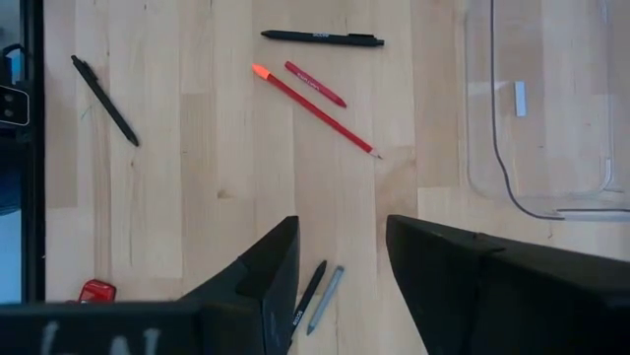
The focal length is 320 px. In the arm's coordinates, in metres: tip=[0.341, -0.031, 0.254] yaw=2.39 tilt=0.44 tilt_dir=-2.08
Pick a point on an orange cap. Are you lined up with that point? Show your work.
Orange cap: pixel (261, 70)
Spot straight below the gripper: (348, 207)
Offset right in the image ≈ -0.103 m
Offset up in the image ≈ 0.163 m
Image right, in the arm's axes = (cos(yaw), sin(yaw)) = (cos(2.39), sin(2.39)) = (-0.731, 0.683)
Image up, in the arm's axes = (-sin(yaw), cos(yaw)) = (-0.683, -0.731)
Move = offset right · image right + offset up · image up = -0.103 · (-0.731, 0.683) + 0.163 · (-0.683, -0.731) = (-0.036, -0.190) m
Target = tip + move = (0.341, -0.031) + (-0.036, -0.190) = (0.305, -0.221) m
Distance to move = √((-0.036)² + (-0.190)²) = 0.193 m
Lined up (within 0.02 m)? 0.193 ≥ 0.02, so no
